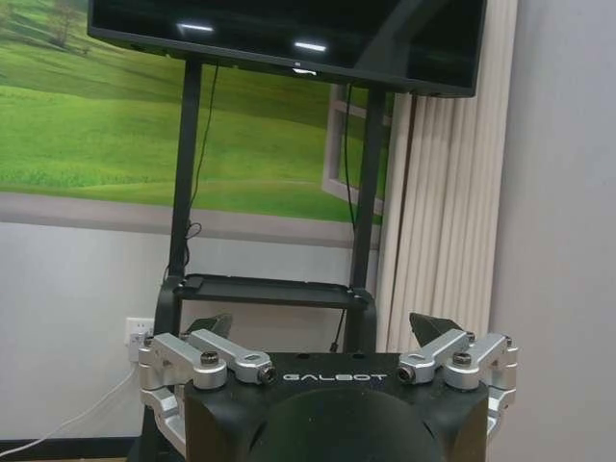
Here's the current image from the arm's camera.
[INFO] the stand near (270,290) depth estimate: 0.99 m
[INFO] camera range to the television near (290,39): 0.91 m
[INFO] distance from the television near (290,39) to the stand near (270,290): 0.63 m
